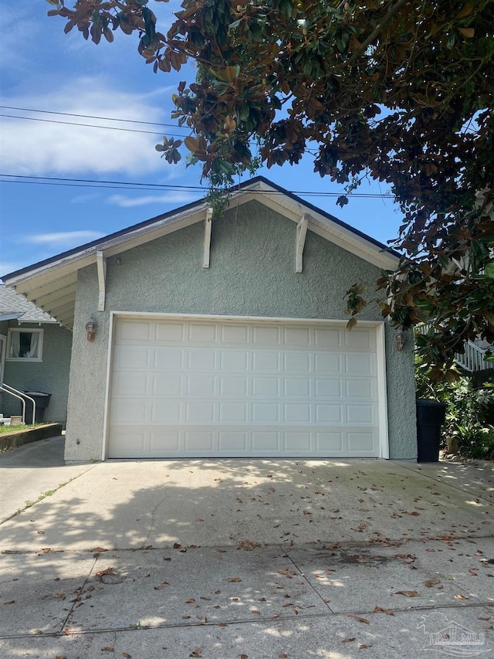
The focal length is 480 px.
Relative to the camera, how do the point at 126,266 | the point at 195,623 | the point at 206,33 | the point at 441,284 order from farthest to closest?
the point at 126,266 > the point at 441,284 > the point at 206,33 > the point at 195,623

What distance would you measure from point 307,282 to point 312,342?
112cm

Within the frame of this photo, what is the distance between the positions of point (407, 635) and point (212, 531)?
7.81ft

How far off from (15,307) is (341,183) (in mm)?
12177

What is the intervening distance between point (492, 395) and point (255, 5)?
28.5ft

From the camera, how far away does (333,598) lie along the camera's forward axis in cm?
343

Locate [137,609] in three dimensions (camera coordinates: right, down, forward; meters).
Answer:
(-0.74, 1.88, 3.23)

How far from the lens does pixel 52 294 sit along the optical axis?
9227 millimetres

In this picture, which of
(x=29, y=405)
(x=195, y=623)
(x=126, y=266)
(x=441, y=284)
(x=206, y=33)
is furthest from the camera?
(x=29, y=405)

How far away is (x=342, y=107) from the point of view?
6.11 metres

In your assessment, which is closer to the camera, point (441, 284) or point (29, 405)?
point (441, 284)

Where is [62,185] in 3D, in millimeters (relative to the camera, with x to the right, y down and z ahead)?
(-4900, -3826, 12750)

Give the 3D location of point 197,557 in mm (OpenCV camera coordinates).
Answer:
(-434, 2017, 4262)

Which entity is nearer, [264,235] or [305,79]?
[305,79]

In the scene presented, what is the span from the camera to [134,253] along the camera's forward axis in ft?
27.5

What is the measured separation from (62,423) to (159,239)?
909cm

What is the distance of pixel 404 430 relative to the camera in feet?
28.8

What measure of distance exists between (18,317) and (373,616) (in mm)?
13983

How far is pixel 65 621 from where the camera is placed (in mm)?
3072

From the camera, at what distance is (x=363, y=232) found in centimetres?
844

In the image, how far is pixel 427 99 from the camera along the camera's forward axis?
586 cm

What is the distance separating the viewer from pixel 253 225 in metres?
8.79

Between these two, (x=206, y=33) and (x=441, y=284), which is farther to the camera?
(x=441, y=284)
